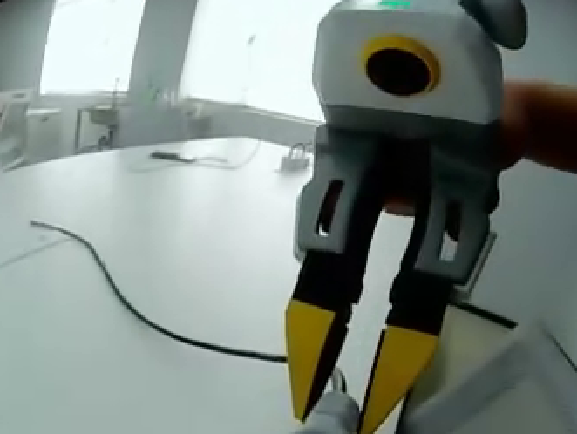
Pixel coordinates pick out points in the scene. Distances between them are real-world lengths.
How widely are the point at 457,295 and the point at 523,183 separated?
2377 millimetres

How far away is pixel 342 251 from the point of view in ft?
0.51

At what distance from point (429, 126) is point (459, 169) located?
0.080 feet

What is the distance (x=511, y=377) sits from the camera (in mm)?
238

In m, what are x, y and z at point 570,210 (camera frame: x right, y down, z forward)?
(1.808, -0.156, 1.892)

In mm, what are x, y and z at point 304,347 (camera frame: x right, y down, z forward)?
(6, 53, 143)

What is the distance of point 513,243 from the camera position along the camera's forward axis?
2.12m

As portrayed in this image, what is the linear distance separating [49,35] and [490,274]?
216.14 inches

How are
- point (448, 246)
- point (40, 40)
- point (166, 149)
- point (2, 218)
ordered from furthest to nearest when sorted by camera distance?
point (40, 40) → point (166, 149) → point (2, 218) → point (448, 246)

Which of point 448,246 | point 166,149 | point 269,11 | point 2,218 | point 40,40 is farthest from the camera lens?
point 40,40

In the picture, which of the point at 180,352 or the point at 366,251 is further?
the point at 180,352

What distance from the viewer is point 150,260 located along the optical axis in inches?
21.46

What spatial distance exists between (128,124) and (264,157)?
2.191 ft

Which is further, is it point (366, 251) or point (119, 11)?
point (119, 11)

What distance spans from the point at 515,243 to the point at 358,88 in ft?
8.06

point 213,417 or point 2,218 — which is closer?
point 213,417

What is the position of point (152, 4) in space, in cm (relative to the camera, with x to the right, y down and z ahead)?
(-127.9, -211.1, 295.5)

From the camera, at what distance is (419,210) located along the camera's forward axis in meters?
0.16

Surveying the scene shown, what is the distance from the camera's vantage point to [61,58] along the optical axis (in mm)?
3628

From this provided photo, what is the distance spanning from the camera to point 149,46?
3.05 metres

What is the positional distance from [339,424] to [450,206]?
10.1cm

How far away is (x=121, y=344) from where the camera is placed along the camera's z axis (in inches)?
13.79

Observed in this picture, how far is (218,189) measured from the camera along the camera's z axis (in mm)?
1008
